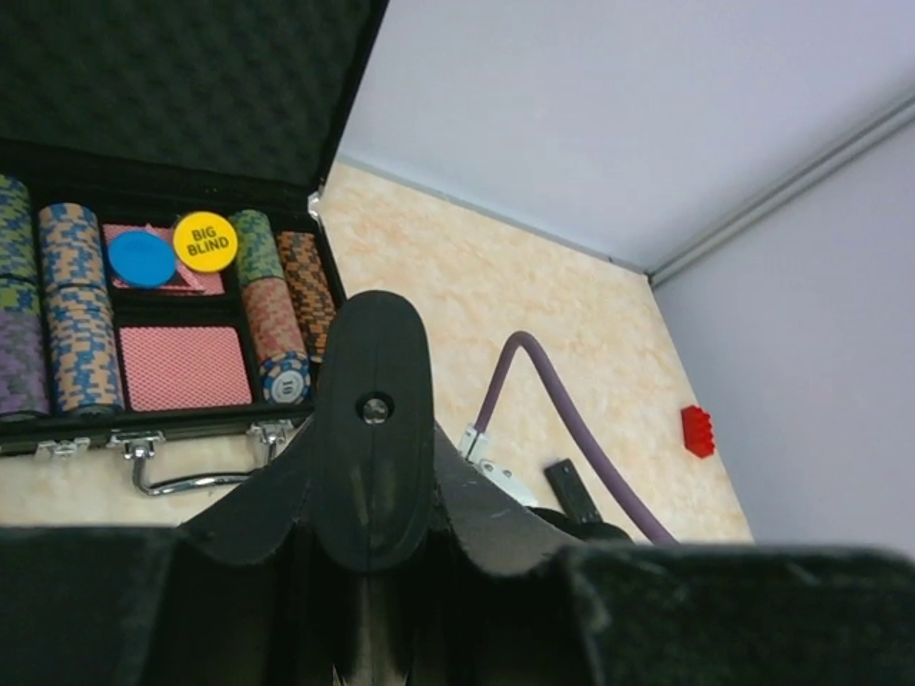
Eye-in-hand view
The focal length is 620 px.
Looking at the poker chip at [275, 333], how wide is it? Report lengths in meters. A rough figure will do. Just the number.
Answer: 0.04
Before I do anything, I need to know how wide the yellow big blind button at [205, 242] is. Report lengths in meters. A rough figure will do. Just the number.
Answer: 0.05
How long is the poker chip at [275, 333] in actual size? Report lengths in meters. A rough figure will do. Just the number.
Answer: 0.10
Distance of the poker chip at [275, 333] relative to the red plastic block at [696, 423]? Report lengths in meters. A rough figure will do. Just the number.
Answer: 0.61
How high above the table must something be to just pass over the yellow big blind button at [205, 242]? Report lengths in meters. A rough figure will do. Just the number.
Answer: 0.04
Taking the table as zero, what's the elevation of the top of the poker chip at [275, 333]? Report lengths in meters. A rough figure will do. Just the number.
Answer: 0.05
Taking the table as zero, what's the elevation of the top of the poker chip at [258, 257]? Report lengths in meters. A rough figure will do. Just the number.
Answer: 0.05
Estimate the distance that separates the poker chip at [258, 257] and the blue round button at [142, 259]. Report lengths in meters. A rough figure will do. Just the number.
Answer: 0.09
